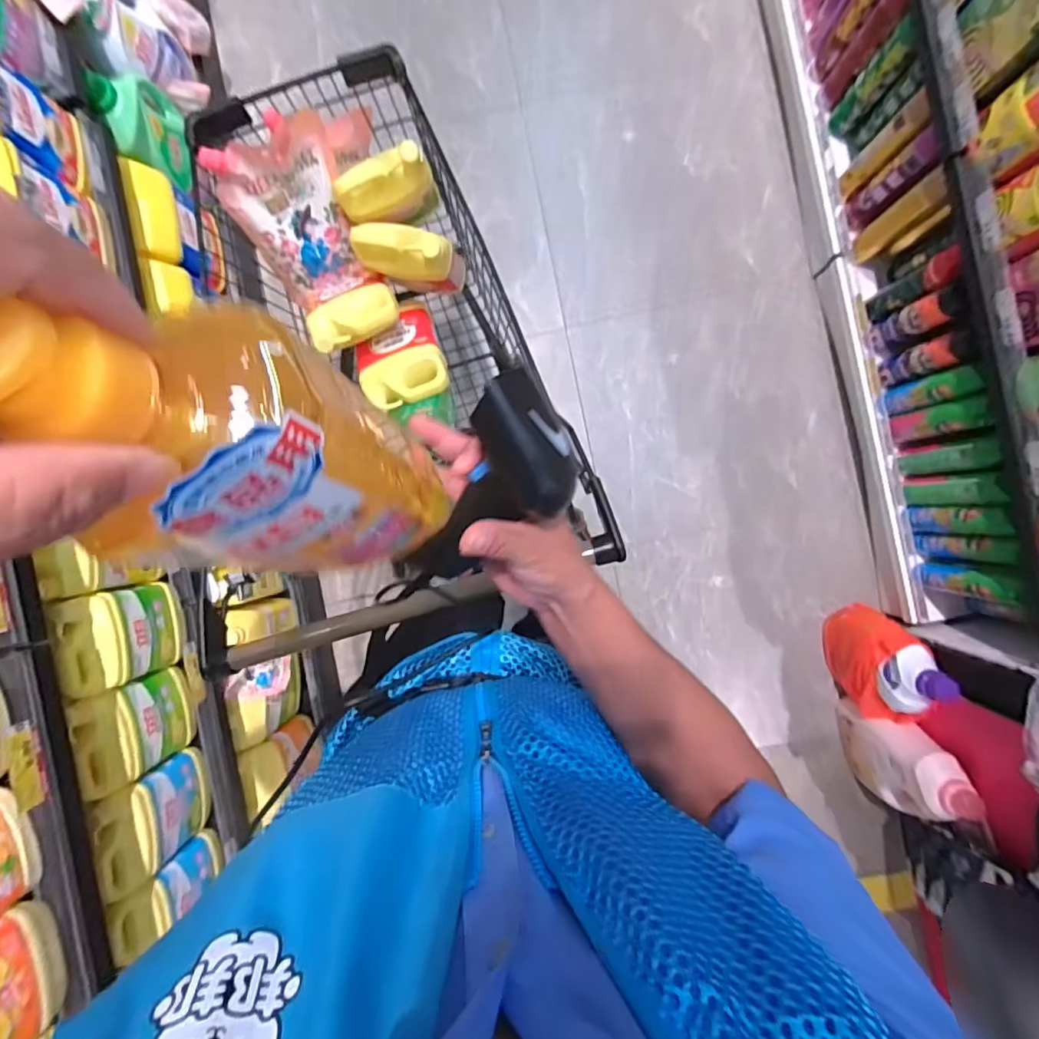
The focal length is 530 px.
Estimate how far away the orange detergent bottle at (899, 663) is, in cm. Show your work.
Edge pixels: (838, 610), (920, 717)
Actual size ≈ 31.2 cm
Size in the image = sqrt((920 - 838)^2 + (717 - 610)^2) = 135 px
Distance from the camera = focal length * actual size / size in the image = 530 * 31.2 / 135 = 122.5 cm
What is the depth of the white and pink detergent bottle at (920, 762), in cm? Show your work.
Edge pixels: (838, 700), (984, 824)
Actual size ≈ 43.4 cm
Size in the image = sqrt((984 - 838)^2 + (824 - 700)^2) = 192 px
Distance from the camera = focal length * actual size / size in the image = 530 * 43.4 / 192 = 119.8 cm
